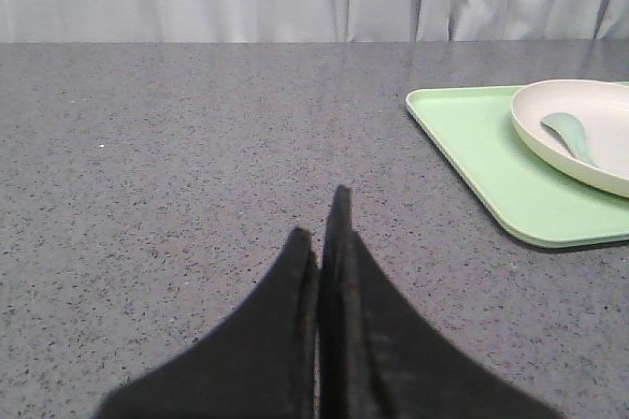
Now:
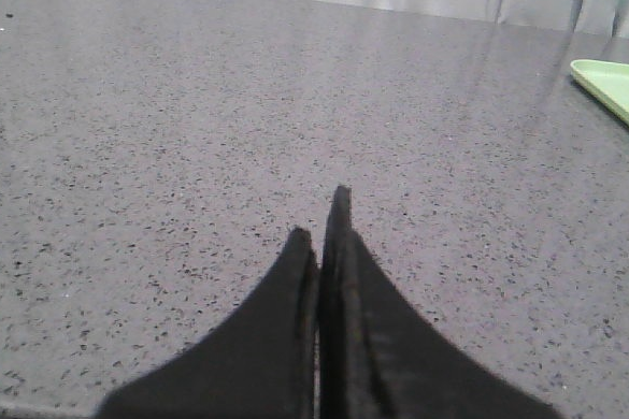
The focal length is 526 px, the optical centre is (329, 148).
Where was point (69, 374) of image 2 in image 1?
out of view
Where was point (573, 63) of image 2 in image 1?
[408, 97]
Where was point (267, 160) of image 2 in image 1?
[118, 295]
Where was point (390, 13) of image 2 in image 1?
[245, 46]
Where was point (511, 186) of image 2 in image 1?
hidden
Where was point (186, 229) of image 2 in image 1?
[40, 411]
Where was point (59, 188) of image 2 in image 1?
out of view
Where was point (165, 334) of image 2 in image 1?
out of view
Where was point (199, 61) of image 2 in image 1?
[42, 165]
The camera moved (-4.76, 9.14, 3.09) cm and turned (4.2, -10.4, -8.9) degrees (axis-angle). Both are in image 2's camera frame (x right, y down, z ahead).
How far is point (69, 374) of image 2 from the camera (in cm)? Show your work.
In image 1: out of view, so can't triangulate
Depth ≈ 16.8 cm
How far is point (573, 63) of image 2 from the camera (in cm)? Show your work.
In image 1: (408, 97)
Lens distortion: small
Without the rotation = (408, 97) rotated by (-4.2, 10.4, 8.9) degrees = (513, 155)
Parallax in y = 155 - 63 = 92 px
Pixels from centre = 155 - 148 = 7 px
Depth = (focal length · move down - pixels from centre · move ahead) / parallax = (526 · 9.14 - 7 · 3.09) / 92 = (4807.64 - 21.63) / 92 = 4786.01 / 92 = 52.0 cm
